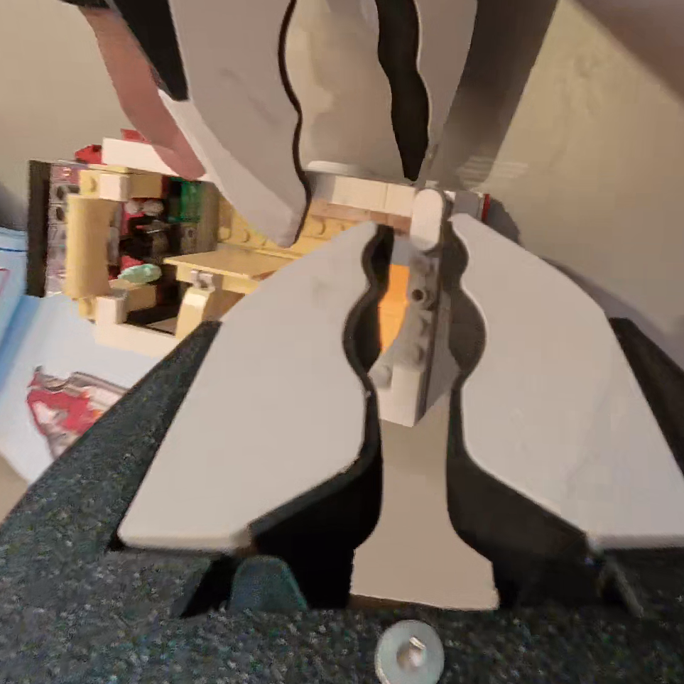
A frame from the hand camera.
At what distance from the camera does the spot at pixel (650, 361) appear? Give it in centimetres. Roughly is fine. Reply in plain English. Relative to the camera, the spot at pixel (650, 361) sits at a depth of 8 cm.
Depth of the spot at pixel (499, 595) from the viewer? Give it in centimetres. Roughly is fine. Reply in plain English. The camera sees the spot at pixel (499, 595) at a depth of 23 cm.
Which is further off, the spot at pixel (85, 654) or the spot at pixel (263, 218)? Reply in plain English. Comparing the spot at pixel (263, 218) and the spot at pixel (85, 654), the more distant object is the spot at pixel (263, 218).
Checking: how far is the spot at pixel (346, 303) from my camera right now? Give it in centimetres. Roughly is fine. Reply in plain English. Relative to the camera, the spot at pixel (346, 303) sits at a depth of 10 cm.
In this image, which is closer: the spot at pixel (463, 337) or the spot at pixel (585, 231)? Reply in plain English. In this photo, of the spot at pixel (463, 337) and the spot at pixel (585, 231), the one closer to the camera is the spot at pixel (463, 337).
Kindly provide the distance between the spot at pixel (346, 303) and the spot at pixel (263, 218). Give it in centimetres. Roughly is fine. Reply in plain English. The distance from the spot at pixel (346, 303) to the spot at pixel (263, 218) is 6 cm.
